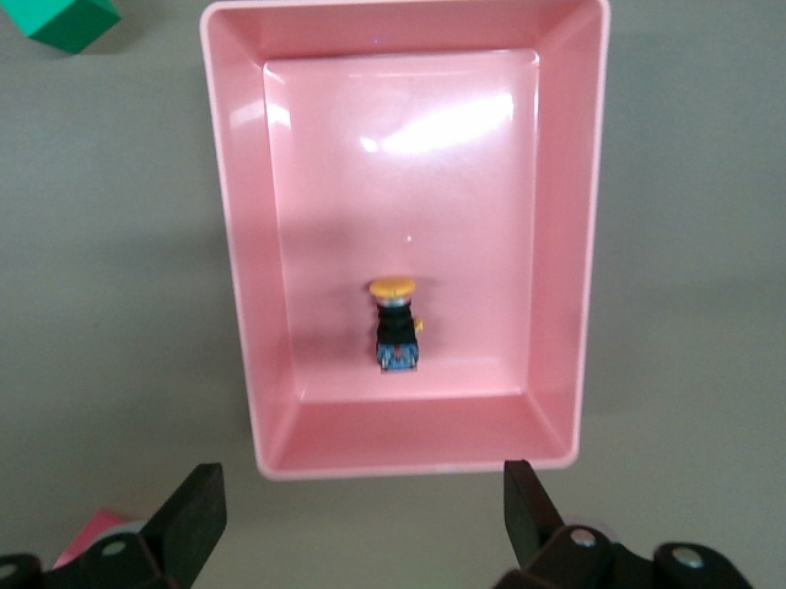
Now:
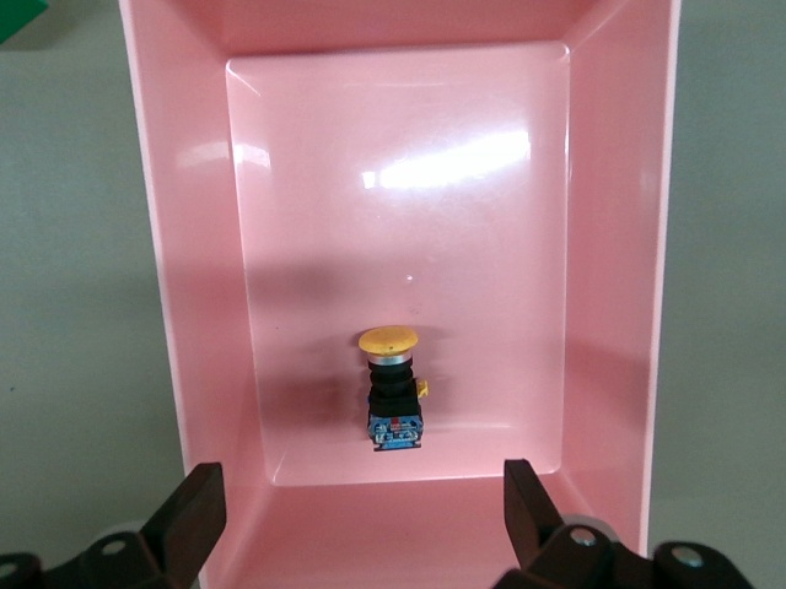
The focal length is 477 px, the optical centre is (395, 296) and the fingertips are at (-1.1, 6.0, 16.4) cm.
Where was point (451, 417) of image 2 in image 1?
[441, 349]
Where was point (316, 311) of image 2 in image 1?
[336, 262]
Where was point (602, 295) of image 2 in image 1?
[555, 255]
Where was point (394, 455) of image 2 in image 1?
[396, 376]
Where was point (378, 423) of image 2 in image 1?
[384, 350]
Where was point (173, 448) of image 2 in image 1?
[223, 374]
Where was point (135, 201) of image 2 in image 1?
[191, 176]
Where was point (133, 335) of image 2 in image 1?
[189, 283]
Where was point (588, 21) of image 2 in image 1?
[554, 34]
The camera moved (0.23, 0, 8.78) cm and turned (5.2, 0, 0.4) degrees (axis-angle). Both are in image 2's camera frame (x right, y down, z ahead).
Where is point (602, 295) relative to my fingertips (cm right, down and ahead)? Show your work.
Same point in image 1: (555, 255)
Lens distortion: small
With the camera's turn undone = (555, 255) rotated by (-5.2, 0, -0.4) degrees = (554, 297)
Disparity in x = 554 - 602 = -48 px
Pixels from centre = 554 - 395 = 159 px
Depth = (focal length * move right - pixels from centre * move ahead) / disparity = (477 * 0.23 - 159 * 8.78) / (-48) = (109.71 - 1396.02) / (-48) = -1286.31 / (-48) = 26.8 cm
Right of the camera = (x - centre x) * depth / focal length = (602 - 395) * 26.8 / 477 = 11.6 cm
Down from the camera = (y - centre y) * depth / focal length = (295 - 296) * 26.8 / 477 = -0.1 cm
From the fingertips = (right, down, depth) - fingertips = (11.6, -0.1, 26.8) - (-1.1, 6.0, 16.4) = (12.7, -6.1, 10.4) cm
Between the fingers? no
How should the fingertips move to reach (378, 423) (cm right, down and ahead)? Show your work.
Same point in image 1: (384, 350)
Lens distortion: small
With the camera's turn undone = (384, 350) rotated by (-5.2, 0, -0.4) degrees = (384, 395)
Disparity in y = 395 - 423 = -28 px
Pixels from centre = 395 - 296 = 99 px
Depth = (focal length * move down - pixels from centre * move ahead) / disparity = (477 * 0 - 99 * 8.78) / (-28) = (0 - 869.22) / (-28) = -869.22 / (-28) = 31.0 cm
Right of the camera = (x - centre x) * depth / focal length = (378 - 395) * 31.0 / 477 = -1.1 cm
Down from the camera = (y - centre y) * depth / focal length = (423 - 296) * 31.0 / 477 = 8.3 cm
From the fingertips = (right, down, depth) - fingertips = (-1.1, 8.3, 31.0) - (-1.1, 6.0, 16.4) = (0.0, 2.3, 14.6) cm
Between the fingers? no
